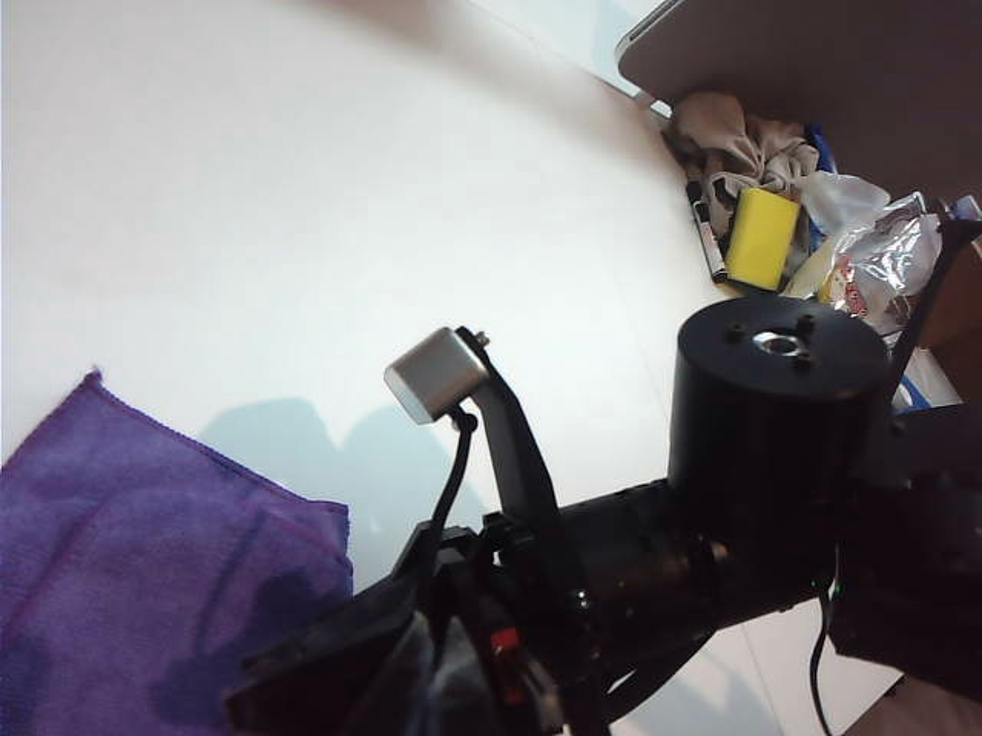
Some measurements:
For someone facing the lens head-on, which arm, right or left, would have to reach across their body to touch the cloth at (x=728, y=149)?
right
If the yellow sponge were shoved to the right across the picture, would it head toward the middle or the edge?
the edge
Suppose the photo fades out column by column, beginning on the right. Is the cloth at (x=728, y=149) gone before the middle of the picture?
yes
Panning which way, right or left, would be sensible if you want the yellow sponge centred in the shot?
right
